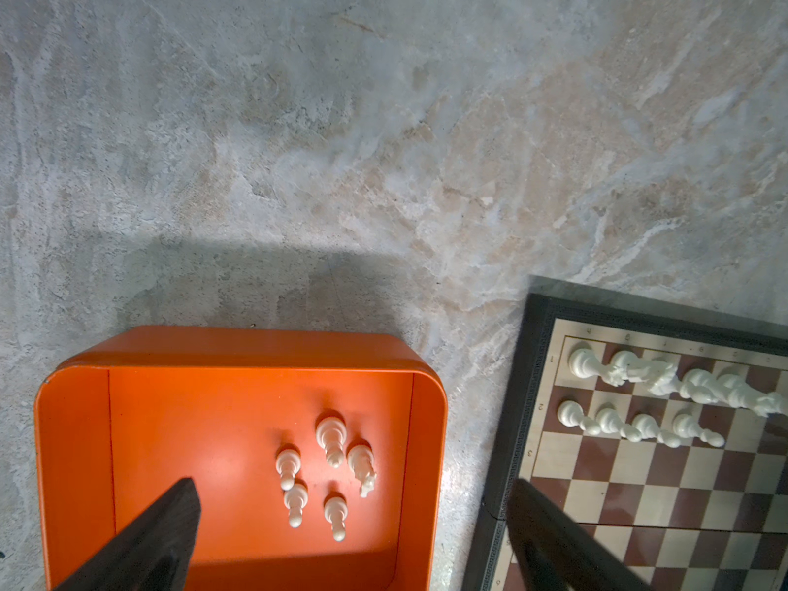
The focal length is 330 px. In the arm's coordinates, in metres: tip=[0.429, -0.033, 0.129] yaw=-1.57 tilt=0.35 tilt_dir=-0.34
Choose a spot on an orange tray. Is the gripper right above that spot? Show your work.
Orange tray: pixel (173, 403)
Spot straight below the gripper: (325, 362)
Gap right in the picture: about -0.091 m
Gap up in the picture: about -0.019 m
Picture right, in the arm's axes = (cos(yaw), sin(yaw)) = (cos(-1.57), sin(-1.57)) = (0.001, -1.000)
Picture up, in the arm's axes = (-sin(yaw), cos(yaw)) = (1.000, 0.001)
Move = gap right * picture right + gap up * picture up = -0.091 * (0.001, -1.000) + (-0.019) * (1.000, 0.001) = (-0.019, 0.091) m
New position = tip + move = (0.429, -0.033) + (-0.019, 0.091) = (0.410, 0.058) m
Length of the move = sqrt((-0.019)^2 + 0.091^2) = 0.093 m
Lined up (within 0.02 m)? 0.093 >= 0.02, so no
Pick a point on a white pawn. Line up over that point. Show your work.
White pawn: pixel (570, 413)
Spot straight below the gripper: (325, 362)
Gap right in the picture: about 0.158 m
Gap up in the picture: about -0.032 m
Picture right, in the arm's axes = (cos(yaw), sin(yaw)) = (cos(-1.57), sin(-1.57)) = (0.001, -1.000)
Picture up, in the arm's axes = (-sin(yaw), cos(yaw)) = (1.000, 0.001)
Move = gap right * picture right + gap up * picture up = 0.158 * (0.001, -1.000) + (-0.032) * (1.000, 0.001) = (-0.032, -0.158) m
New position = tip + move = (0.429, -0.033) + (-0.032, -0.158) = (0.397, -0.191) m
Length of the move = sqrt((-0.032)^2 + (-0.158)^2) = 0.161 m
Already lined up (within 0.02 m)? 0.161 >= 0.02, so no
